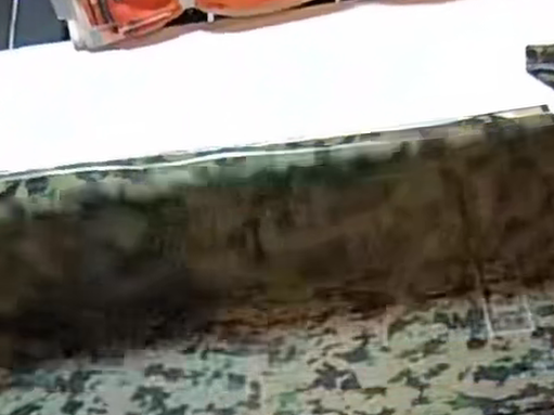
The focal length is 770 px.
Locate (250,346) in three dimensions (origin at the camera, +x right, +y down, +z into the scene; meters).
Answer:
(-0.017, 0.097, 0.534)

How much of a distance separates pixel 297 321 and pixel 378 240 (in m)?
0.09

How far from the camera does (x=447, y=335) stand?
0.54 metres

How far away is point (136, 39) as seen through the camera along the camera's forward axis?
2.206ft

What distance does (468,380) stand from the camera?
1.704 ft

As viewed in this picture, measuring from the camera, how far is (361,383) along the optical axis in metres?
0.52

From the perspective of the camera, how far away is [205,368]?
527 millimetres

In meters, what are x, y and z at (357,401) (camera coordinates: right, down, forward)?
(0.055, 0.130, 0.512)

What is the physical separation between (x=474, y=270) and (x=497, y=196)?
7.9 cm

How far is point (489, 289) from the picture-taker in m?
0.55

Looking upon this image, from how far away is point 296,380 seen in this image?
1.709 feet

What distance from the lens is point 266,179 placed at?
443mm

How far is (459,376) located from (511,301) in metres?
0.07

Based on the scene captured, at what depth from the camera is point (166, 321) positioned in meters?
0.53

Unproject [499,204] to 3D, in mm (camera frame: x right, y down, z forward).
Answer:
(146, -2, 494)
